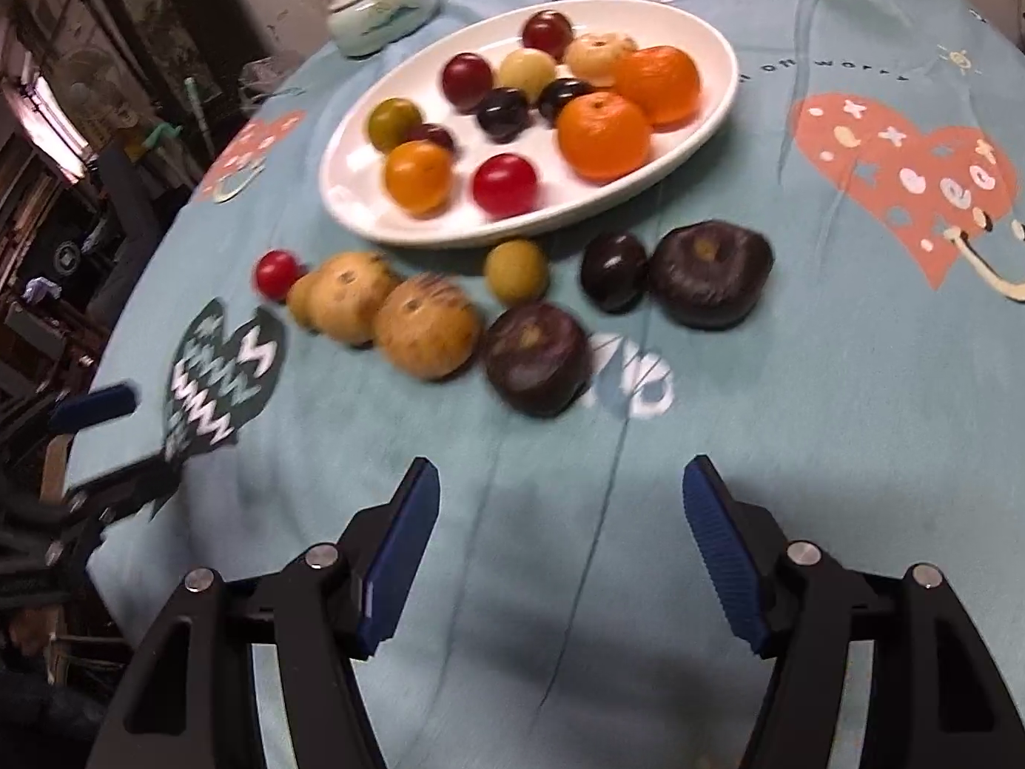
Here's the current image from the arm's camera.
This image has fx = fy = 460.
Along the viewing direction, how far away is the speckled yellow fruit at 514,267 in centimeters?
Approx. 17.6cm
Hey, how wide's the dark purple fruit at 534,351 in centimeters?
Approx. 4.2cm
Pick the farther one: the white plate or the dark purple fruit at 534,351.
The white plate
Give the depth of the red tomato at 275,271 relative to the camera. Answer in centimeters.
Approx. 22.2cm
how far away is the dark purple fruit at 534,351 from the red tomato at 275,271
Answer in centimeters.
Approx. 17.4cm
